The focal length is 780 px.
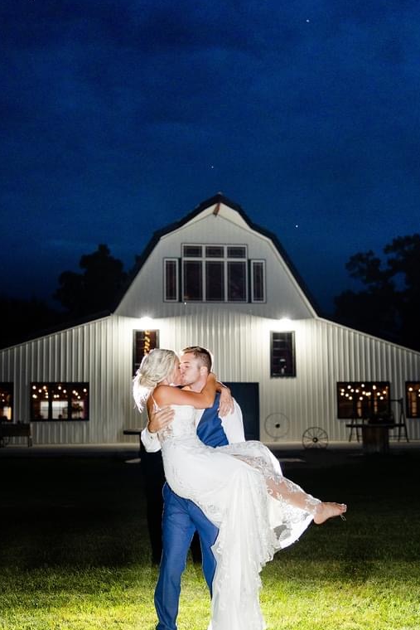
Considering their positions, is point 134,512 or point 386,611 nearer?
point 386,611

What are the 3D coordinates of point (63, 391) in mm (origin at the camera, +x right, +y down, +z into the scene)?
(-4815, 2517, 25512)

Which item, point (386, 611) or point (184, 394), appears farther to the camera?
point (386, 611)

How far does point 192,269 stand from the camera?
2618 centimetres

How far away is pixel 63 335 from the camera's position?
25.5 m

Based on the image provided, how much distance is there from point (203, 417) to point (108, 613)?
1.81 meters

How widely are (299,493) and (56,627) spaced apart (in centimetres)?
194

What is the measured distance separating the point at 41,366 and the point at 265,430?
7.67m

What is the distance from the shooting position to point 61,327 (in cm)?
2540

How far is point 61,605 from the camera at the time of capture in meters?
5.73

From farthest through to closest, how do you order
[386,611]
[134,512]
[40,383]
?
[40,383], [134,512], [386,611]

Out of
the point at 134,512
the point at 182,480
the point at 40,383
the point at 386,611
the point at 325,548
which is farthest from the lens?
the point at 40,383

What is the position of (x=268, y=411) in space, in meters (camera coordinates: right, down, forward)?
(1.96, 3.21, 26.00)

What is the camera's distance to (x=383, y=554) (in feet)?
24.7

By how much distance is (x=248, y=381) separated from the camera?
25.9m

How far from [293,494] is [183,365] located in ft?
3.29

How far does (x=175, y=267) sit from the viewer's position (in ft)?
85.7

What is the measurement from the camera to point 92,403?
25438 millimetres

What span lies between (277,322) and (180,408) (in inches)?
865

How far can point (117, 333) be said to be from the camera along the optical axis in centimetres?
2569

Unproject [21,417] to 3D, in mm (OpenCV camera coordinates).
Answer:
(-6152, 3348, 25390)

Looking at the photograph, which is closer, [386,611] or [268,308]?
[386,611]

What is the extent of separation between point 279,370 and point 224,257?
13.9 feet
